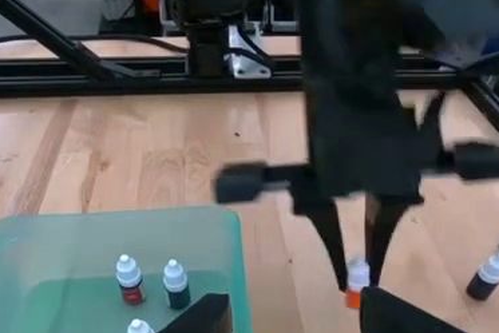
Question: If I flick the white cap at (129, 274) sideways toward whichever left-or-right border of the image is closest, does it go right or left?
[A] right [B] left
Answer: [B] left

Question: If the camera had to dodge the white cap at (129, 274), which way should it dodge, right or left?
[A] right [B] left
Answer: [A] right

